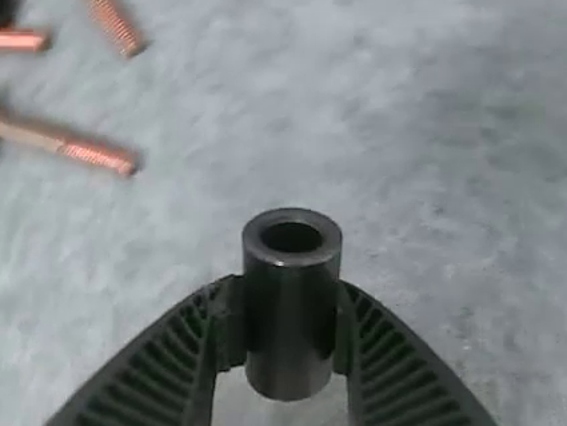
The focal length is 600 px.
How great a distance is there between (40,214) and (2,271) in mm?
29

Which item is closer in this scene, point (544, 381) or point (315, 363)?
point (315, 363)

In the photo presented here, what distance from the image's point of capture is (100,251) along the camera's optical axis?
0.855 ft

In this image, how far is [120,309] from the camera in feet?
0.853

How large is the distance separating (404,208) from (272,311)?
14.7 cm

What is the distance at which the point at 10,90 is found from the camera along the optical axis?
263mm

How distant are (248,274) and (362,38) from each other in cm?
16.6

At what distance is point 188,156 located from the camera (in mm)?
259

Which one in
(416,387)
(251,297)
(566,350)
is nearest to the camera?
(416,387)

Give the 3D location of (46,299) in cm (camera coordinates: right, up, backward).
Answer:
(-9.9, -3.6, -26.1)

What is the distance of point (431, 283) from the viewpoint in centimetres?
25.3

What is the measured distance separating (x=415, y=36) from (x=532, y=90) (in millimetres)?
55

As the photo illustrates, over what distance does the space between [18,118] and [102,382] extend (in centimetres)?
19.7

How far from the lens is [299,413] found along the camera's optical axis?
0.256 m

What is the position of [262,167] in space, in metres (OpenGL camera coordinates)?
(-0.009, 0.019, -0.257)

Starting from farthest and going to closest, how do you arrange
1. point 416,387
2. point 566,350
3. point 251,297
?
point 566,350 → point 251,297 → point 416,387

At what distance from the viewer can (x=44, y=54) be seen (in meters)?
0.262

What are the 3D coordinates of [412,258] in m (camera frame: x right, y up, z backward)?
(0.055, -0.019, -0.254)

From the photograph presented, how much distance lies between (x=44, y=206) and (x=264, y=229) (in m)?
0.168

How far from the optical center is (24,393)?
261 millimetres

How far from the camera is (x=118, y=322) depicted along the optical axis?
0.260m

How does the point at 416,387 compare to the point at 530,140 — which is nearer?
the point at 416,387

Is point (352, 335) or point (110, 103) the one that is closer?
point (352, 335)
